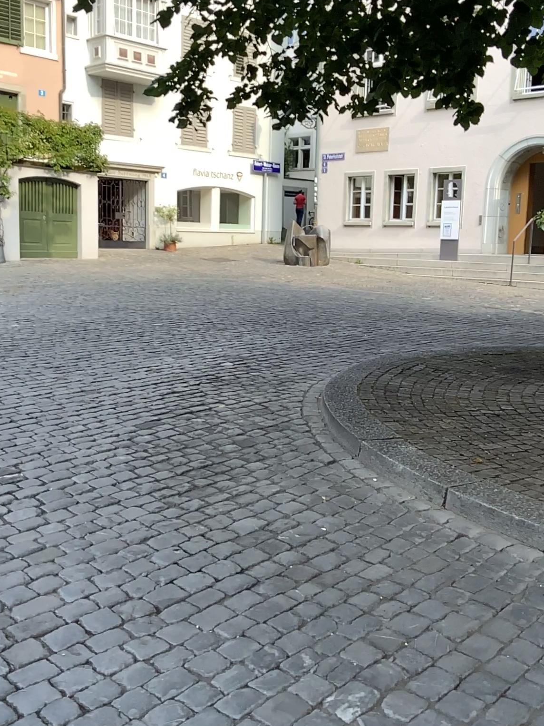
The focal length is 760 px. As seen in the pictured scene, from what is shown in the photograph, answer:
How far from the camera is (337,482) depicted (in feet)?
13.6

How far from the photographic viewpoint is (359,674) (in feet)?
7.97

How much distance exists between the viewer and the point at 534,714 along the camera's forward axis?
7.42ft

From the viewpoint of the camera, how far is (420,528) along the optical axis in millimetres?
3525

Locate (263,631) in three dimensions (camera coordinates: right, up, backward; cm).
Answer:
(-3, -93, -267)

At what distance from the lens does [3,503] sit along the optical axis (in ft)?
12.3

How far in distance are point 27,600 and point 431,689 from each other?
148 centimetres

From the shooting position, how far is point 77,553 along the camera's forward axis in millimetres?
3233

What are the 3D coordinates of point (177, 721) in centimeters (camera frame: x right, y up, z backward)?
(-27, -103, -221)

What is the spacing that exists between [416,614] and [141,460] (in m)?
2.11

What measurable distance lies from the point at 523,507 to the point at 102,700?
2.14 m

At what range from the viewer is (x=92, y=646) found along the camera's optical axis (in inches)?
101

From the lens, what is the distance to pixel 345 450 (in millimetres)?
4598

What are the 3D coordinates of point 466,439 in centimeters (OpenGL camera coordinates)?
(117, -46, -458)

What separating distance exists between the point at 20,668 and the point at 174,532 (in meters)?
1.10

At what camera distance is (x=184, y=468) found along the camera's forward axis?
4336 millimetres
